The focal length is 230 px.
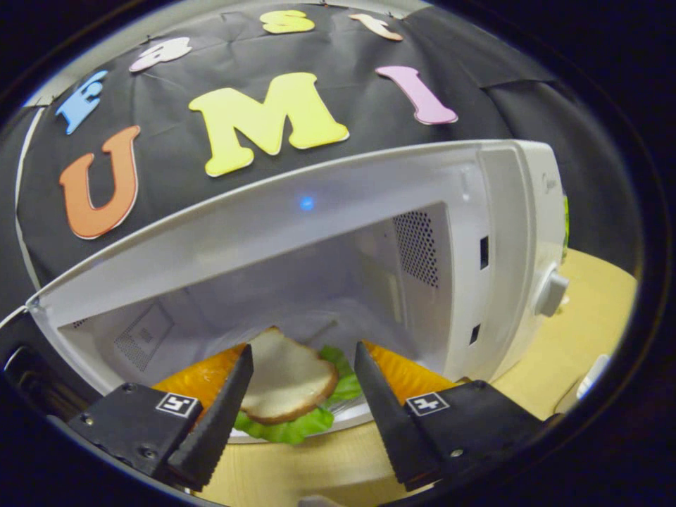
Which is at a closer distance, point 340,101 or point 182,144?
point 182,144

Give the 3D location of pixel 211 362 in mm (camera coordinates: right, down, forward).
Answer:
(-67, 69, 97)

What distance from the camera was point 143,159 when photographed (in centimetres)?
34.4

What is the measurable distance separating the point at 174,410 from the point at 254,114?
1.995ft

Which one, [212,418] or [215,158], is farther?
[215,158]

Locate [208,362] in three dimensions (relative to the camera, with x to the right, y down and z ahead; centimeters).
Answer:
(-6.9, 6.9, 9.5)

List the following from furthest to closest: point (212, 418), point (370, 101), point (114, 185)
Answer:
point (370, 101)
point (114, 185)
point (212, 418)

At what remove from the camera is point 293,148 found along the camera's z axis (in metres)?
0.47

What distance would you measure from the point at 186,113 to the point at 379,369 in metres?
0.67

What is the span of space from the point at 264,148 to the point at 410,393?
0.54 metres

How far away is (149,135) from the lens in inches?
13.13

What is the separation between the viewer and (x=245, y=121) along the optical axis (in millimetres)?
424

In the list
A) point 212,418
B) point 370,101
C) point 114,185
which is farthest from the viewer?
point 370,101

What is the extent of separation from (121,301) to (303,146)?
511mm

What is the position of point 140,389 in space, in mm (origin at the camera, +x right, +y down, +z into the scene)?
(-74, 62, 46)

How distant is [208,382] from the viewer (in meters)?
0.08

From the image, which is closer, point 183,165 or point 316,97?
point 183,165

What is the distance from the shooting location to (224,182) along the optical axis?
0.43 m

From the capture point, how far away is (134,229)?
1.208ft

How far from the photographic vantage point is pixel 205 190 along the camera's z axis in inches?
16.56

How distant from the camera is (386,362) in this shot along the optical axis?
0.359 ft

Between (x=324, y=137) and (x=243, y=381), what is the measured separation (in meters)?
0.55

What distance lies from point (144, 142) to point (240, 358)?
60.2cm
